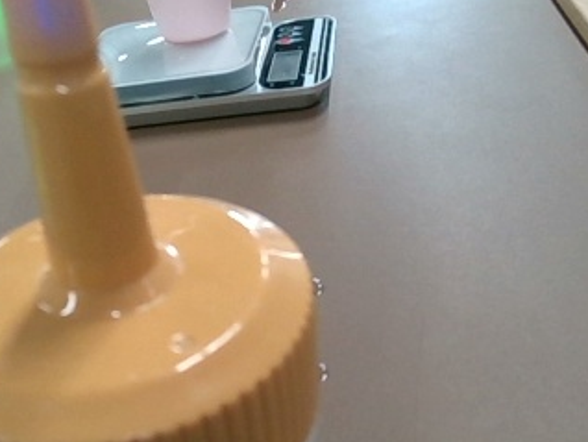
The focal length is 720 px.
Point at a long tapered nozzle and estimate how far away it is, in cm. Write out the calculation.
Location: (84, 167)
Edge pixels: (28, 135), (121, 115)
Apparent span = √((121 - 28)² + (135 - 115)²) = 95 px
True span ≈ 1.1 cm
Distance from the camera = focal length × true span / apparent span = 720 × 1.1 / 95 = 8.3 cm
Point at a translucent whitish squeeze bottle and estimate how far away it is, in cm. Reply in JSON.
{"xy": [113, 365], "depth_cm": 8.4}
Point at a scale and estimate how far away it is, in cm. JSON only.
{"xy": [261, 69], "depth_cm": 51.9}
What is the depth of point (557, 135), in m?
0.413
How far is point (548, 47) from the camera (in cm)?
51.5
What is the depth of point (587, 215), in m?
0.349
